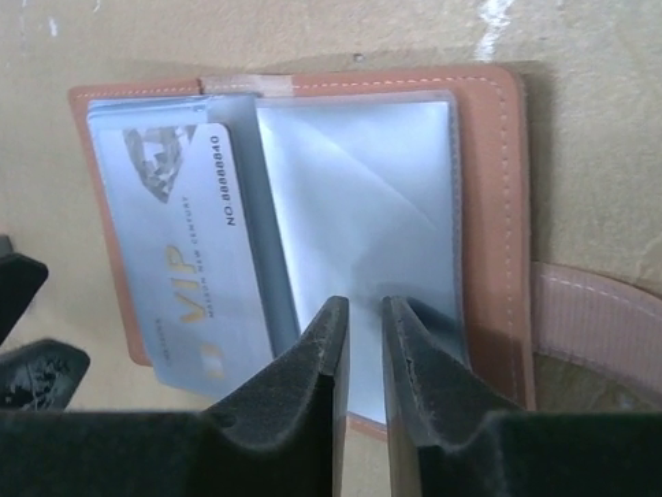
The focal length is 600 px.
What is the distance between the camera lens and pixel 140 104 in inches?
7.02

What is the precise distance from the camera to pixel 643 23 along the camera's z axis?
9.6 centimetres

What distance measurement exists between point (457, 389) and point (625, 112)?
0.192 ft

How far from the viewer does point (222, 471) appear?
1.66 inches

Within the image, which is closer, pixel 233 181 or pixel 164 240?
pixel 233 181

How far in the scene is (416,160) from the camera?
0.409 ft

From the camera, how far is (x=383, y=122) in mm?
126

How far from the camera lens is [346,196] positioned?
0.464ft

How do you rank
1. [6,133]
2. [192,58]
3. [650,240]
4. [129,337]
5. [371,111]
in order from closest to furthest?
[650,240] < [371,111] < [192,58] < [129,337] < [6,133]

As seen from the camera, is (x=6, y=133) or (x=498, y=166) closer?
(x=498, y=166)

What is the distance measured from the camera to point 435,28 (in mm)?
123

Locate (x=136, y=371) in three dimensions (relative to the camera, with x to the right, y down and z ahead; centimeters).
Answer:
(-9.1, 5.8, 28.6)

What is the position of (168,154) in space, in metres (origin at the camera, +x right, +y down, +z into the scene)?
(-0.046, -0.027, 0.172)

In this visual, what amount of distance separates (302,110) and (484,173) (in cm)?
4.7

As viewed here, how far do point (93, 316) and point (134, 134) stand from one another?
15.0cm

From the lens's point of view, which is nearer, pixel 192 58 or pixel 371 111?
pixel 371 111

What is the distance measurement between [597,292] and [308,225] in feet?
0.237

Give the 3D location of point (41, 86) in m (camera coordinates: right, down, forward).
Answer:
(-0.121, -0.068, 0.257)

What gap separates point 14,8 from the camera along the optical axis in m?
0.250

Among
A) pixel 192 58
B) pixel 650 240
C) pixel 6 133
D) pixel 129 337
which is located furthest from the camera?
pixel 6 133

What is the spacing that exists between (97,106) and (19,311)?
0.249 ft

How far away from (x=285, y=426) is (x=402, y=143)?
72 mm

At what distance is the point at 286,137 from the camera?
14.9 centimetres
